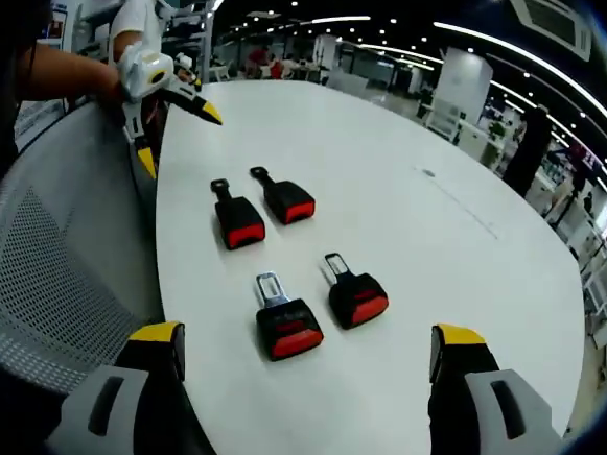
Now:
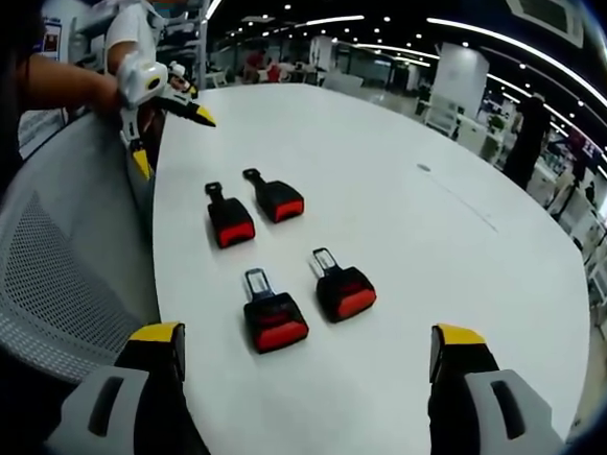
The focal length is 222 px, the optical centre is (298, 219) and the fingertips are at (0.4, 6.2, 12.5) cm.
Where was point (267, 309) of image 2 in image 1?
[282, 316]
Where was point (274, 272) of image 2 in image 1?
[284, 276]
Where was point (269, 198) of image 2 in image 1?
[278, 199]
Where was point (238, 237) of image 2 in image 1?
[248, 238]
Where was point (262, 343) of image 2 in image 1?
[276, 352]
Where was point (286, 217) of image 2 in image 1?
[296, 219]
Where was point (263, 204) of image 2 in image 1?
[272, 204]
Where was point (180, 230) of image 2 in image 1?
[186, 229]
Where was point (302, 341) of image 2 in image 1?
[315, 348]
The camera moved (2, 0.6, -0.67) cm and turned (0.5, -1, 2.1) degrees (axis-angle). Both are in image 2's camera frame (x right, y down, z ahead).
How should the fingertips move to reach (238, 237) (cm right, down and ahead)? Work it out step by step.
Match in image 1: (248, 238)
Lens distortion: small
Without the rotation = (248, 238) rotated by (-0.5, 1, -2.1) degrees = (253, 242)
Shift in x = 253 - 238 = 15 px
Pixels from centre = 253 - 298 = -45 px
Depth = (focal length × move right - pixels from centre × move ahead) / shift = (222 × 2 - (-45) × (-0.67)) / 15 = (444 - 30.15) / 15 = 413.85 / 15 = 27.6 cm
Right of the camera ≈ -7.7 cm
Down from the camera ≈ 2.3 cm
From the fingertips = (right, down, depth) - fingertips = (-7.7, 2.3, 27.6) - (0.4, 6.2, 12.5) = (-8.1, -3.9, 15.1) cm
Between the fingers? no
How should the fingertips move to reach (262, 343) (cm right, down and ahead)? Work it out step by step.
Match in image 1: (276, 352)
Lens distortion: too large to triangulate
Estimated depth ≈ 17.1 cm
Right of the camera ≈ -3.2 cm
Down from the camera ≈ 11.0 cm
From the fingertips = (right, down, depth) - fingertips = (-3.2, 11.0, 17.1) - (0.4, 6.2, 12.5) = (-3.6, 4.8, 4.6) cm
Between the fingers? no
